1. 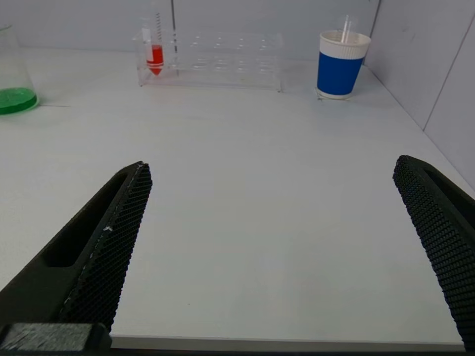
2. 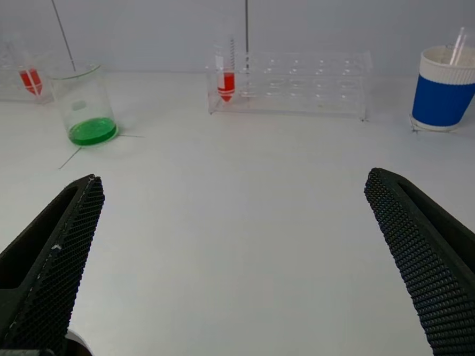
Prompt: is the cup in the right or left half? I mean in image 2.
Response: left

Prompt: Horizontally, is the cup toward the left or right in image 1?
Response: right

